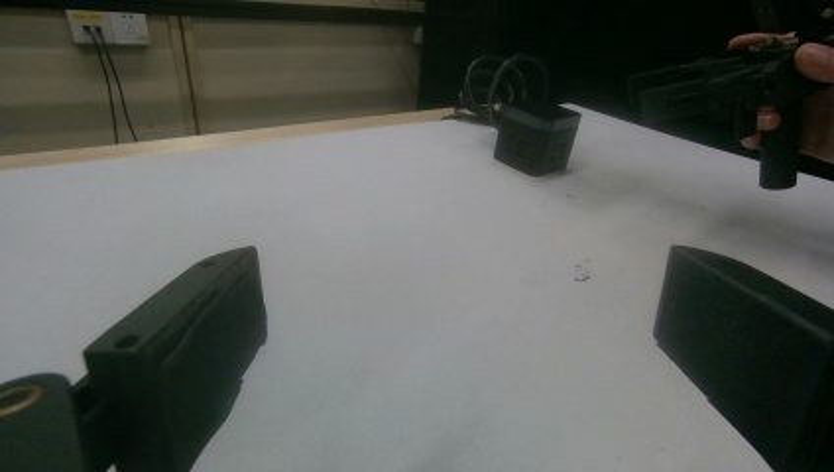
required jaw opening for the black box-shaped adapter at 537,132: 7 centimeters.
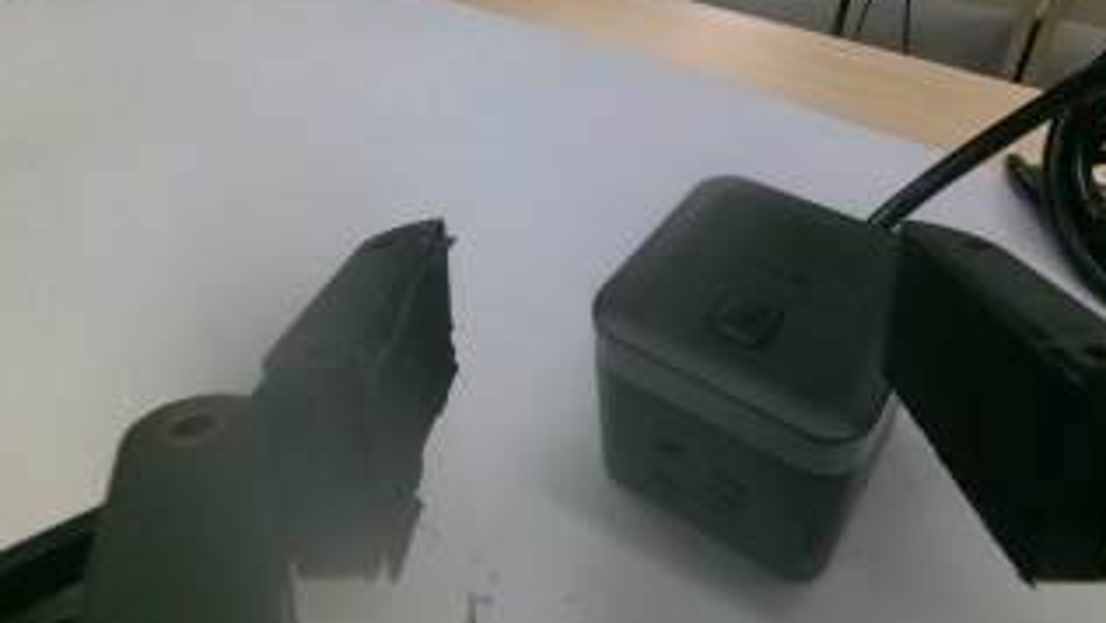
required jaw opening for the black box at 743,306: 6 centimeters.
